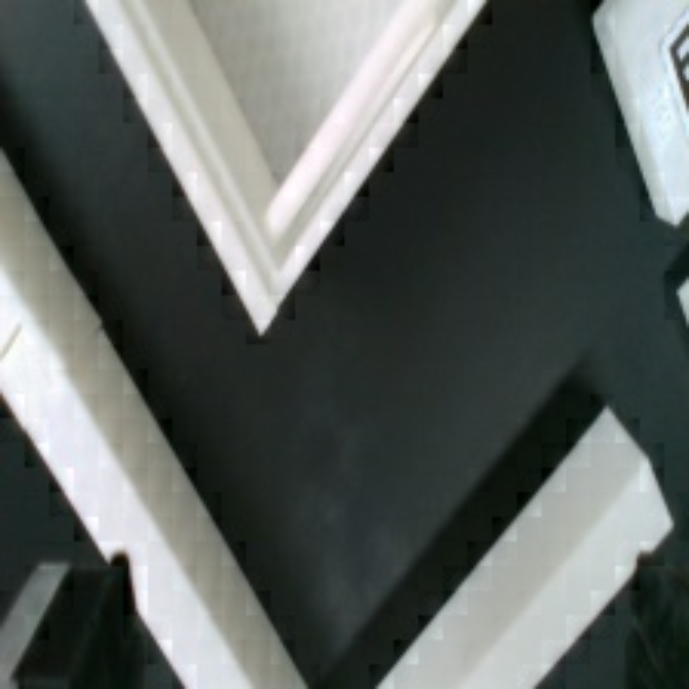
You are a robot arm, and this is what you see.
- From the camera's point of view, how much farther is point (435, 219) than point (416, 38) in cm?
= 6.2
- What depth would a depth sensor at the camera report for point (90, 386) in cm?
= 17.7
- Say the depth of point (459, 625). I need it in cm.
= 21.0
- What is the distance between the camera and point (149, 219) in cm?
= 19.1
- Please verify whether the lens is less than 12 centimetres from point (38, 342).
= no
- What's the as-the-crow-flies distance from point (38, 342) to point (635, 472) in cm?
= 21.6
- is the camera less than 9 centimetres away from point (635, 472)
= no
